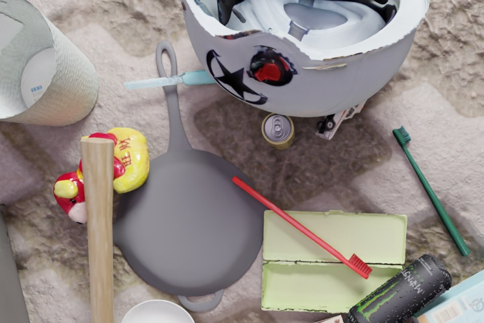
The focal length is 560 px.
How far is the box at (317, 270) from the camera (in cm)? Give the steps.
Edges: (262, 261), (405, 261)
Real size ~ 18.6 cm
Size in the image = 405 - 262 = 143 px
Depth = focal length * real size / size in the image = 560 * 18.6 / 143 = 72.8 cm
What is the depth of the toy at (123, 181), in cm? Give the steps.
Edges: (55, 199), (145, 138)
Real size ~ 13.7 cm
Size in the image = sqrt((145 - 55)**2 + (199 - 138)**2) = 109 px
Depth = focal length * real size / size in the image = 560 * 13.7 / 109 = 70.4 cm
